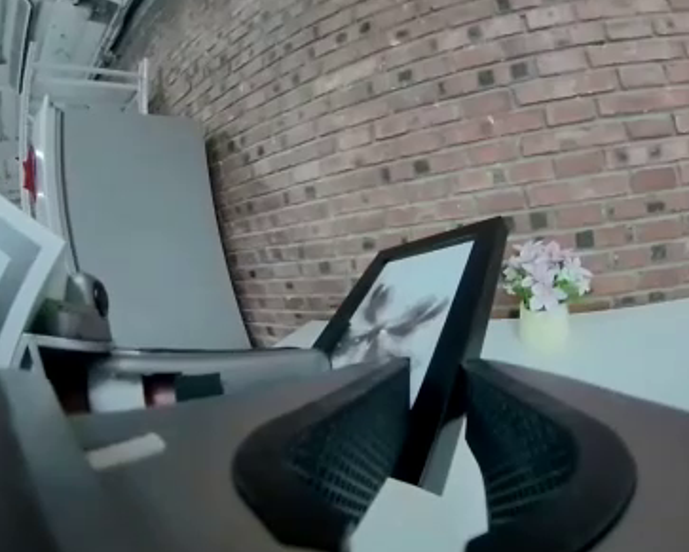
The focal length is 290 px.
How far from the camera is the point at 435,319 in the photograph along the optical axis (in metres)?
0.136

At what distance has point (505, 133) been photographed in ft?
1.632

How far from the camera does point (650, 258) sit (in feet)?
1.294

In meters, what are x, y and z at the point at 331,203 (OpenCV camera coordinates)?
(-0.043, -0.203, 0.817)

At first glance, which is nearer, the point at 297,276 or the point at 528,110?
the point at 528,110

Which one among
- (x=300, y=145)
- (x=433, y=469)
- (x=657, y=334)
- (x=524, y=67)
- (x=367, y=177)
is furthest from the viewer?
(x=300, y=145)

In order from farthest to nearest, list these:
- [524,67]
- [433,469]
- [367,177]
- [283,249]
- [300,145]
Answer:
[283,249] > [300,145] > [367,177] > [524,67] > [433,469]

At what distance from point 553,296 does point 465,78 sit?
50.9cm

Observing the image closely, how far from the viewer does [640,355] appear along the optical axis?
1.024 feet

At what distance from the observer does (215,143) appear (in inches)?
41.29

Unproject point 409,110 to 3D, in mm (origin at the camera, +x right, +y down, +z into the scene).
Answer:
(138, -395, 603)

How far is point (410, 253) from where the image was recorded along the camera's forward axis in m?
0.185

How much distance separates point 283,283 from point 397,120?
0.660m

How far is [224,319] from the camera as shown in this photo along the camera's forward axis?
3.518 ft

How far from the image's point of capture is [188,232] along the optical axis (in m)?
0.958

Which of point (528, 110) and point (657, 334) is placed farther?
point (528, 110)

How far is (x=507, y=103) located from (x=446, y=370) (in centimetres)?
61.7

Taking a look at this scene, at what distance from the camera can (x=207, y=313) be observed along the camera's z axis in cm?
101.4

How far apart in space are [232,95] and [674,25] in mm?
1326

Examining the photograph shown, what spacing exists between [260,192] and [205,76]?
0.578 meters

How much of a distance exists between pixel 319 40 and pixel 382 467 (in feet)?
3.067

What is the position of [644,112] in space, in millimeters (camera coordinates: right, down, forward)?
(590, -318, 306)
